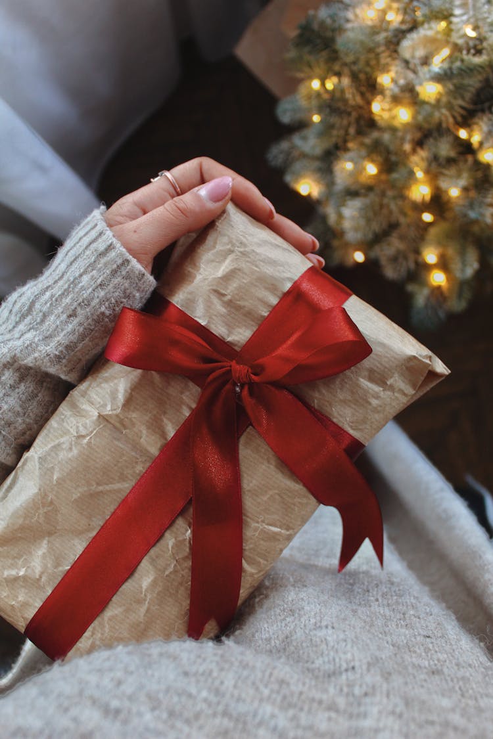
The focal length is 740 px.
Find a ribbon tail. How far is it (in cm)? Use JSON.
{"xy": [214, 508], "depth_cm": 38.8}
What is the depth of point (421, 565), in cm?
50.0
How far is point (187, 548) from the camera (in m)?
0.40
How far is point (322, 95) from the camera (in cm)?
57.2
